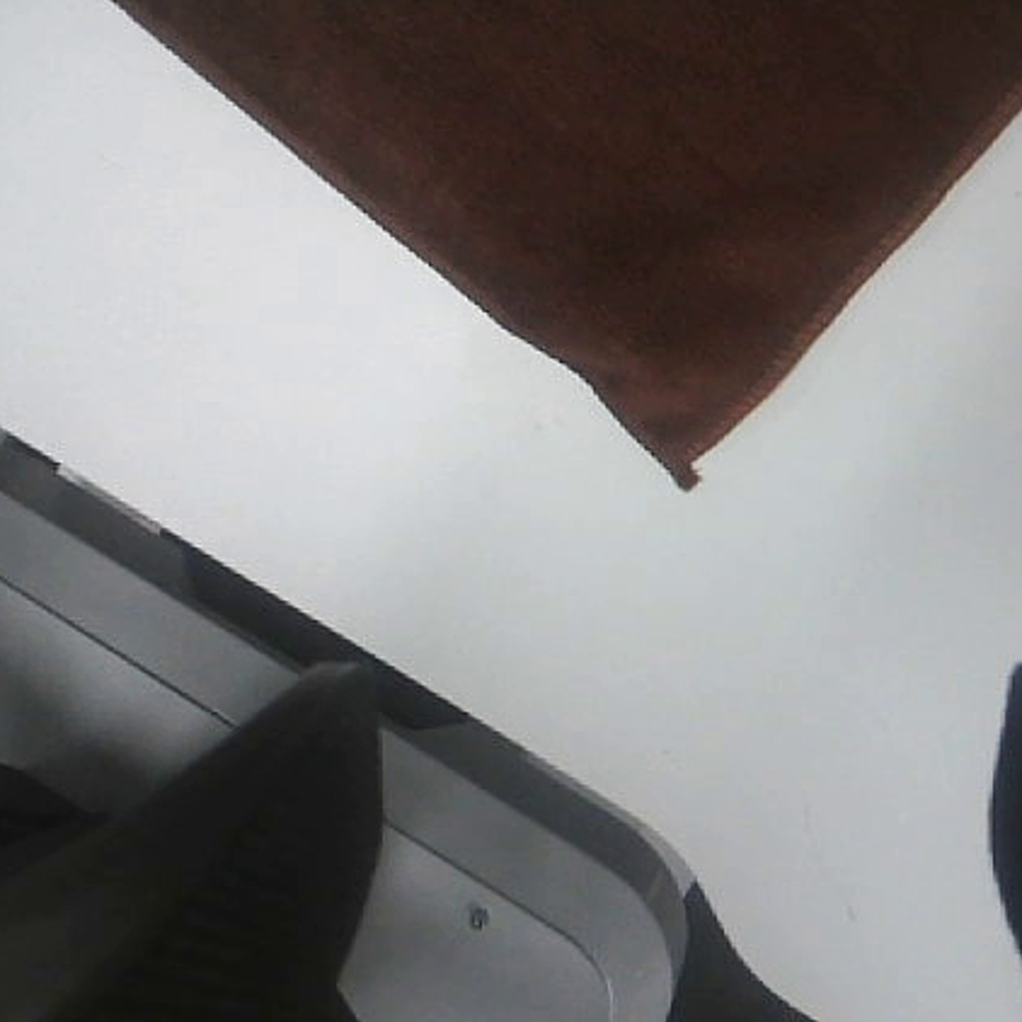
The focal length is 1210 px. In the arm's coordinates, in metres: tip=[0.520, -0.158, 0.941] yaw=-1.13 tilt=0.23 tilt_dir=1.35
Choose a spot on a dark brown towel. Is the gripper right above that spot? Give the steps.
Dark brown towel: pixel (655, 122)
Where the gripper would land: (810, 397)
Error right in the image ≈ -0.039 m
Error up in the image ≈ 0.067 m
Image right, in the arm's axes = (cos(yaw), sin(yaw)) = (cos(-1.13), sin(-1.13)) = (0.427, -0.904)
Image up, in the arm's axes = (-sin(yaw), cos(yaw)) = (0.904, 0.427)
Move = error right × image right + error up × image up = -0.039 × (0.427, -0.904) + 0.067 × (0.904, 0.427) = (0.044, 0.064) m
Target = tip + move = (0.520, -0.158) + (0.044, 0.064) = (0.564, -0.094) m
Length of the move = √(0.044² + 0.064²) = 0.078 m
Lined up (within 0.02 m)? 0.078 ≥ 0.02, so no
